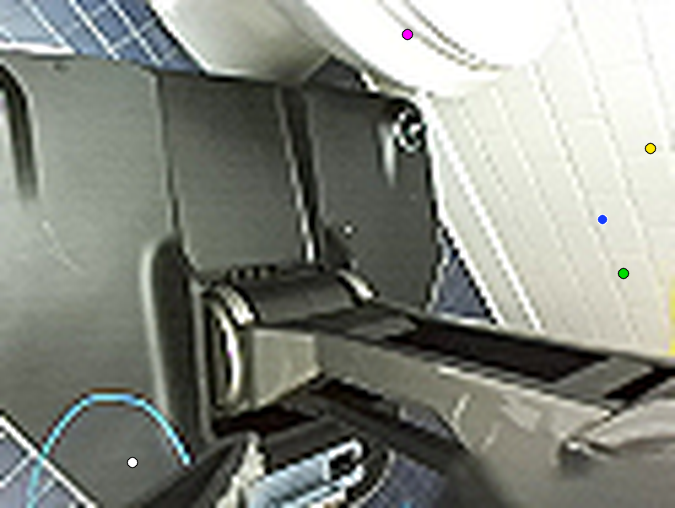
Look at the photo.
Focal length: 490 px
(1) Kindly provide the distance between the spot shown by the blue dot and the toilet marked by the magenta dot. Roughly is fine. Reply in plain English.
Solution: About 0.65 m.
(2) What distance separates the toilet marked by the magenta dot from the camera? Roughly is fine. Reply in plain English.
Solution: Roughly 0.50 m.
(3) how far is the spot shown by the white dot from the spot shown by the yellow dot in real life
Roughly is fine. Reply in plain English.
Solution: Best guess: 0.87 m.
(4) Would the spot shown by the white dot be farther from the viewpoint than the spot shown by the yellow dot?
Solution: Nope.
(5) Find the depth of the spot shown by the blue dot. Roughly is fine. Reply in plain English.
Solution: It's about 0.96 m away.
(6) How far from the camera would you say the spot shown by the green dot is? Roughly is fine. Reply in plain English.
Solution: Approximately 1.02 m.
